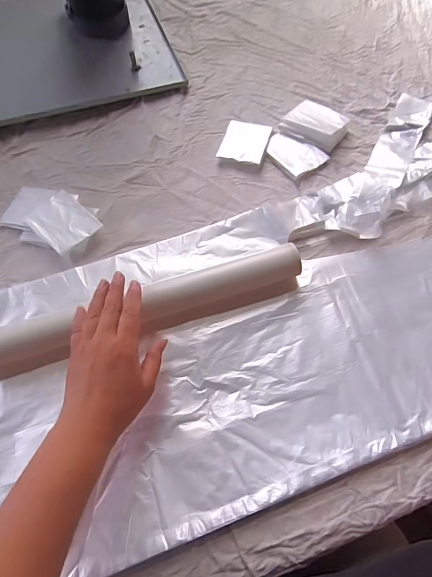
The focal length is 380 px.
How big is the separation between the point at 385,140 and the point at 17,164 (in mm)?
524

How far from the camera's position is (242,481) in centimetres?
34.7

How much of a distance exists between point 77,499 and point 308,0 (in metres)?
0.846

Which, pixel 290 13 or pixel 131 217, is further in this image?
pixel 290 13

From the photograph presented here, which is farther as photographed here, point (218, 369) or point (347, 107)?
point (347, 107)

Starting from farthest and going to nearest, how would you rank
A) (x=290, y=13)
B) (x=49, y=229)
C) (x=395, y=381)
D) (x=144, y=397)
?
1. (x=290, y=13)
2. (x=49, y=229)
3. (x=395, y=381)
4. (x=144, y=397)

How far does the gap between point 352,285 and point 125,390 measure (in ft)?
0.909

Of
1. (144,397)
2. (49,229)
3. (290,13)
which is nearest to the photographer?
(144,397)

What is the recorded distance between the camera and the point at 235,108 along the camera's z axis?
1.920 ft

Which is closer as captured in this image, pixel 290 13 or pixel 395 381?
pixel 395 381

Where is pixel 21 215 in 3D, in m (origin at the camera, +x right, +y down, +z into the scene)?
(-0.247, -0.093, 0.491)

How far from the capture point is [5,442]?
37.7cm

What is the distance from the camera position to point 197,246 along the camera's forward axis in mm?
464

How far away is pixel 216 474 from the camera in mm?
352

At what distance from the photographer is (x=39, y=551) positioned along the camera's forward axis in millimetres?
255

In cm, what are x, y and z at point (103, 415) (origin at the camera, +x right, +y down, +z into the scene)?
(-9.3, 10.5, 31.2)

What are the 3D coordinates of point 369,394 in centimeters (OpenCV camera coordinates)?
(16.1, 11.1, 38.3)

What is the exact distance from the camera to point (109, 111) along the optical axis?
0.583 m

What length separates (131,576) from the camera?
0.330 meters

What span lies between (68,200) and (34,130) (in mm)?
158

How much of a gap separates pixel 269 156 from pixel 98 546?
497 mm

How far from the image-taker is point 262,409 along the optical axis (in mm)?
380

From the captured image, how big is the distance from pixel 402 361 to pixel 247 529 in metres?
0.230
